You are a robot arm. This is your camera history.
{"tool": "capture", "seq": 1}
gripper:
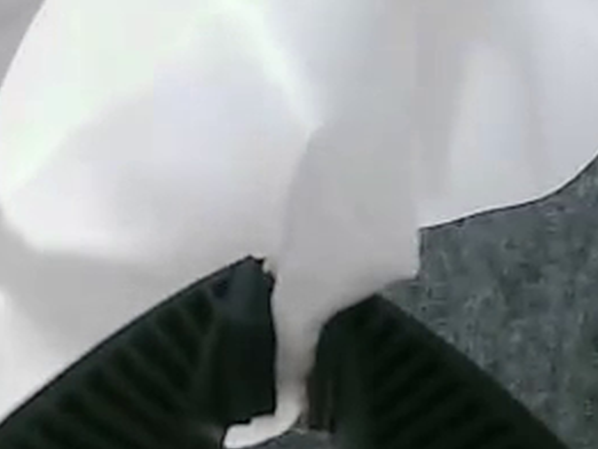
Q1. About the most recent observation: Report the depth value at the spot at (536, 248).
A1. 21.9 centimeters

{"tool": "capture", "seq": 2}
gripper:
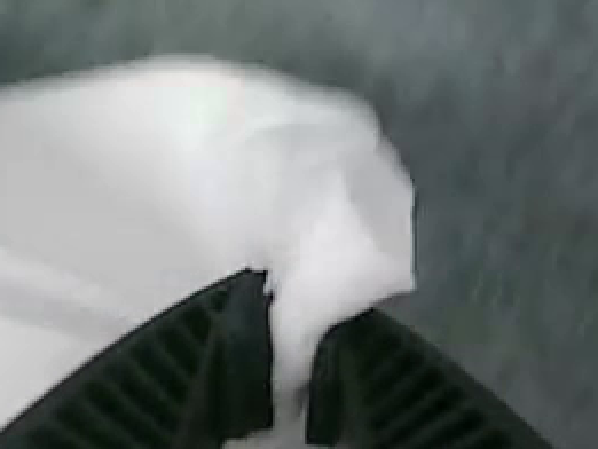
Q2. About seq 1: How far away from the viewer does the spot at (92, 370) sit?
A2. 11.0 centimeters

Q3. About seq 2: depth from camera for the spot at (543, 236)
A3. 24.8 centimeters

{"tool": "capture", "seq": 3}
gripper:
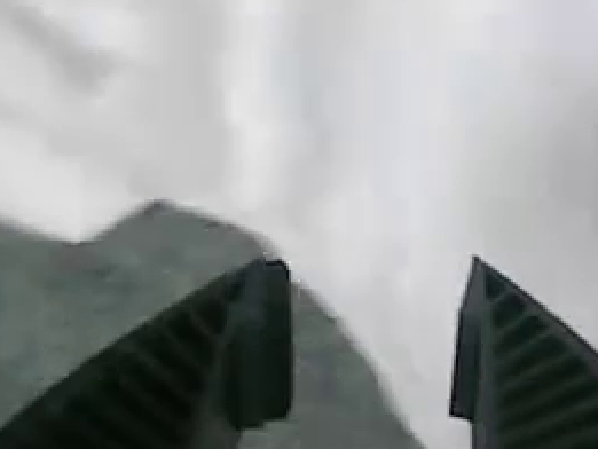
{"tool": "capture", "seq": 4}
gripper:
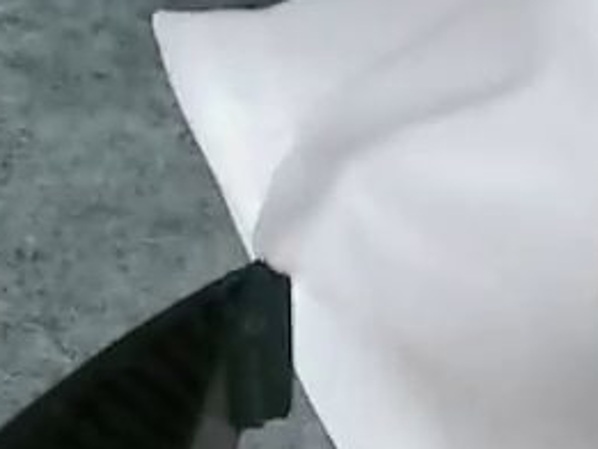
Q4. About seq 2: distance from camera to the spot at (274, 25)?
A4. 23.7 centimeters

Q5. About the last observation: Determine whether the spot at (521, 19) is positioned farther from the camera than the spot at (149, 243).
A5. No

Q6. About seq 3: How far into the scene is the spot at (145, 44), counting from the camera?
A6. 20.3 centimeters

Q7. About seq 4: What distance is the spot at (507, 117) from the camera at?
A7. 13.1 centimeters

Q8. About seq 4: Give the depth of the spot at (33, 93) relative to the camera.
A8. 15.3 centimeters

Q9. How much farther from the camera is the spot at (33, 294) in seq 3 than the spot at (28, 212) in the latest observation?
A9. 6.2 centimeters

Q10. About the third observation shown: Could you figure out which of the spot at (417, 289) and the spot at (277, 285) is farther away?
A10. The spot at (417, 289)

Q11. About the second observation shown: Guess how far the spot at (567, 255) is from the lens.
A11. 24.9 centimeters

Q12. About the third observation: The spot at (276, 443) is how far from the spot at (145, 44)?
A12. 10.0 centimeters

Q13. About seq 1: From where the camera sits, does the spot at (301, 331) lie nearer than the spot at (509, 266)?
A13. Yes

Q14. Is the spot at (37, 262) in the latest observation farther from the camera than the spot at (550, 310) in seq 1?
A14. No

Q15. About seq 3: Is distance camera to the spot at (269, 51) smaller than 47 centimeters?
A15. Yes

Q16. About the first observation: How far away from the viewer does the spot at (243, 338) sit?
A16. 12.0 centimeters

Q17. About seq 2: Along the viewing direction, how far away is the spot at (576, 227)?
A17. 25.0 centimeters

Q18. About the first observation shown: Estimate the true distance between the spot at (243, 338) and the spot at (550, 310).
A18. 12.3 centimeters

